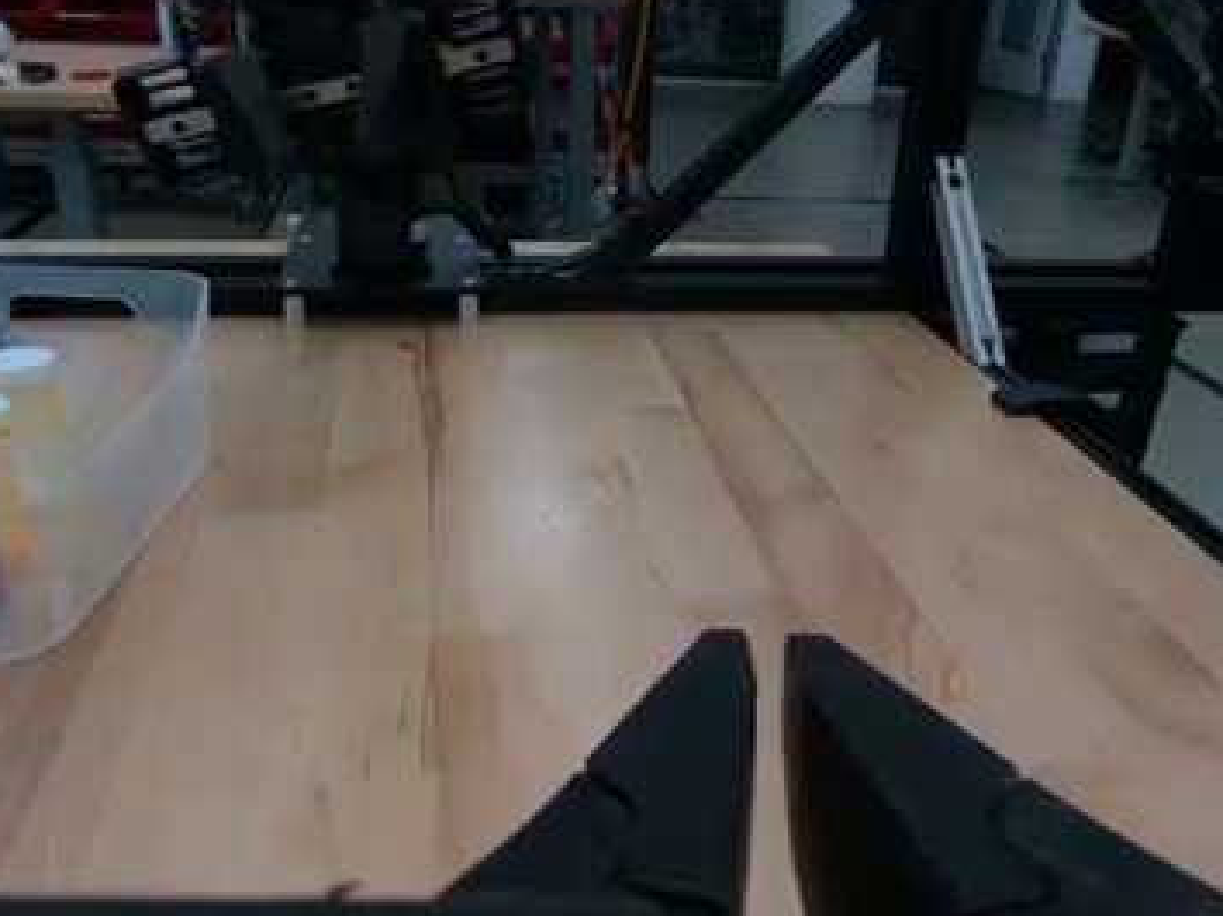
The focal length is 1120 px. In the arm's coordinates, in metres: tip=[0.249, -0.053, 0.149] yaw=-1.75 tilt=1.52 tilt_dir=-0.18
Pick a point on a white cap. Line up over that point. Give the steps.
White cap: at (25, 364)
Spot straight below the gripper: below the image
Offset right in the image ≈ -0.266 m
Offset up in the image ≈ 0.325 m
Image right, in the arm's axes = (cos(yaw), sin(yaw)) = (cos(-1.75), sin(-1.75)) = (-0.178, -0.984)
Image up, in the arm's axes = (-sin(yaw), cos(yaw)) = (0.984, -0.178)
Move = offset right × image right + offset up × image up = -0.266 × (-0.178, -0.984) + 0.325 × (0.984, -0.178) = (0.367, 0.204) m
Goal = tip + move = (0.249, -0.053) + (0.367, 0.204) = (0.616, 0.151) m
Distance to move = √(0.367² + 0.204²) = 0.420 m
Lined up to begin with (within 0.02 m)? 0.420 ≥ 0.02, so no
